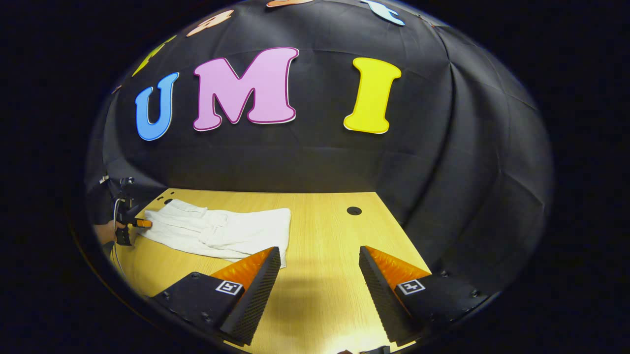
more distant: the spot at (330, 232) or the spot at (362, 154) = spot at (362, 154)
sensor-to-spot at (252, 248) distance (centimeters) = 35.5
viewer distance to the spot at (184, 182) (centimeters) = 57.4
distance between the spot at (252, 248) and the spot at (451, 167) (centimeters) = 73.8
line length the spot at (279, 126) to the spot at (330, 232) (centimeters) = 40.4
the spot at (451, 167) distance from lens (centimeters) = 43.9
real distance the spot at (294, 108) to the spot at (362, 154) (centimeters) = 29.3
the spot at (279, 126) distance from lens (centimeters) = 45.8
